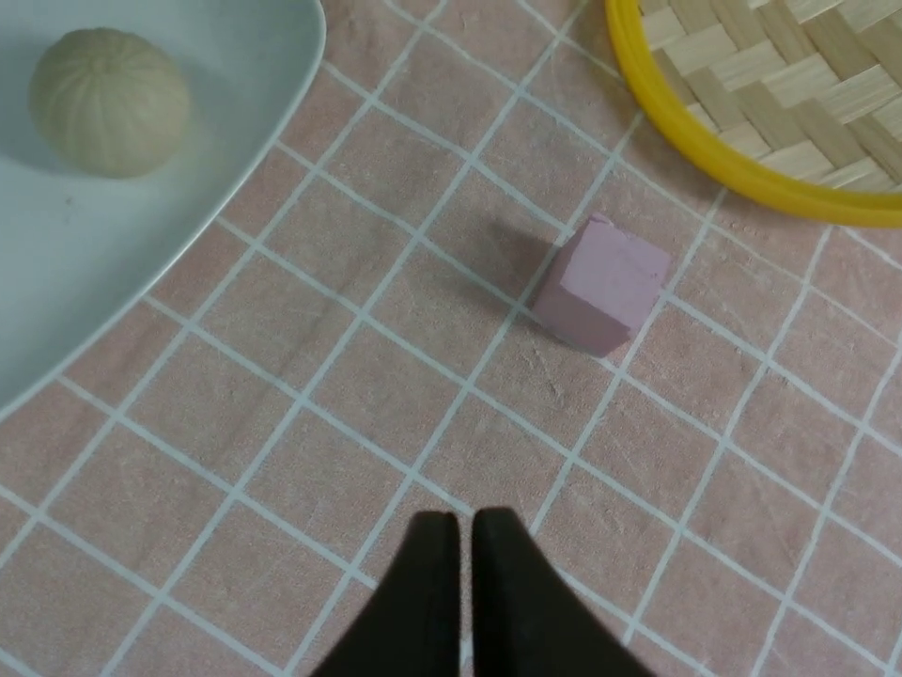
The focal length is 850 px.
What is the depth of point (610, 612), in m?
0.305
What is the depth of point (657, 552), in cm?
31.5
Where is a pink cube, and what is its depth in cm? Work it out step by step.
Pixel: (607, 274)
Edges: (570, 342), (632, 235)
Apparent span = sqrt((632 - 570)**2 + (342 - 235)**2) = 124 px
Actual span ~ 4.6 cm
Distance = focal length * actual span / apparent span = 850 * 4.6 / 124 = 31.5 cm
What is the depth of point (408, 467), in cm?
30.7
